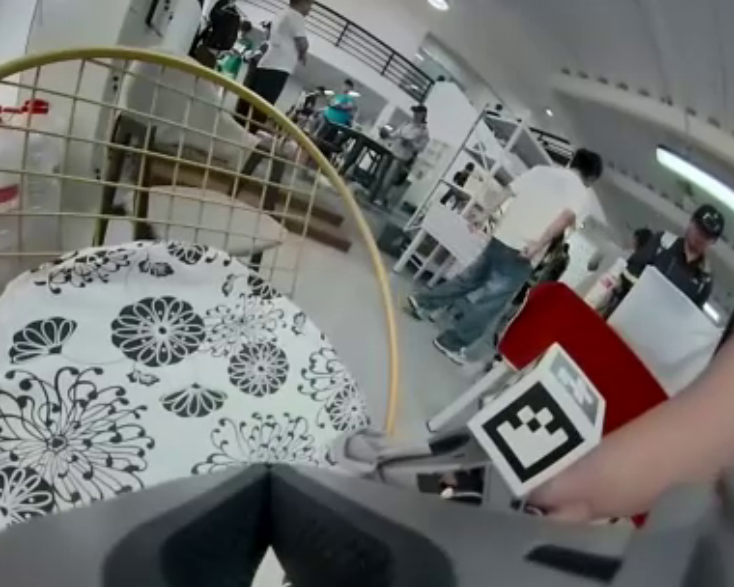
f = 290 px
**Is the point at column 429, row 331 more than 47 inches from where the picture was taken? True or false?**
True

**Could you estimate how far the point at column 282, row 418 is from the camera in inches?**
Depth: 12.0 inches.

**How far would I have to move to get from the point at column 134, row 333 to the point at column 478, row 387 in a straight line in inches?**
It's about 47.3 inches.

